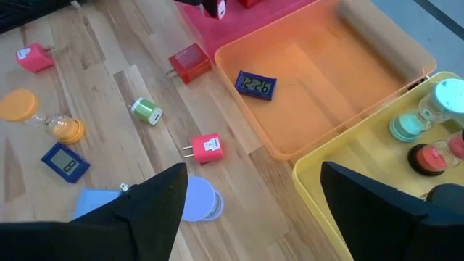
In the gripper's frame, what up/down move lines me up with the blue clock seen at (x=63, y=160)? down by 110 mm
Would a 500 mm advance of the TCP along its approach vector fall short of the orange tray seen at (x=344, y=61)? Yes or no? no
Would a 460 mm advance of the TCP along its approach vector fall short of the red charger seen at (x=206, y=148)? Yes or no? no
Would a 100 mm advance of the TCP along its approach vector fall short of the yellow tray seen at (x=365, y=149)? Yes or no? yes
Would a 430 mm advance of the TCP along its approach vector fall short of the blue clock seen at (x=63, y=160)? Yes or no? no
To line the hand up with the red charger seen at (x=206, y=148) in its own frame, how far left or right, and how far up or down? left by 51 mm and down by 80 mm
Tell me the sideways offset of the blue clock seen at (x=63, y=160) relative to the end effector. left by 272 mm
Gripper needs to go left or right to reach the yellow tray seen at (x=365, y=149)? right
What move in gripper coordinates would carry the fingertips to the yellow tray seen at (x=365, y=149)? right by 177 mm, down by 90 mm and forward by 213 mm
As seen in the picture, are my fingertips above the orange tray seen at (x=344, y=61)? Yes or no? no
